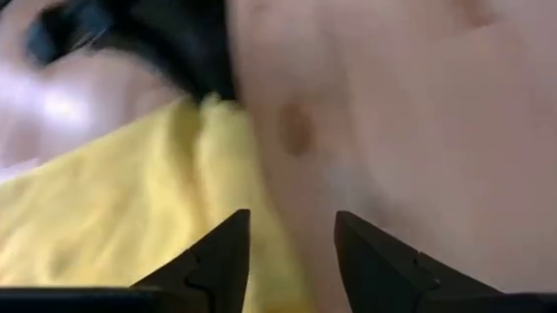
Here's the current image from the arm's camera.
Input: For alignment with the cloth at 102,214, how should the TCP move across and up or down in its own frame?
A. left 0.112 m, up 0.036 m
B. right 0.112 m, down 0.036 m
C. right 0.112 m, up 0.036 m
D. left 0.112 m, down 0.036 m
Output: D.
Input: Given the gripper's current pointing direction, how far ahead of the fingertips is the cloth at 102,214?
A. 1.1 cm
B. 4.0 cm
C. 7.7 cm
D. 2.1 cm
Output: C.
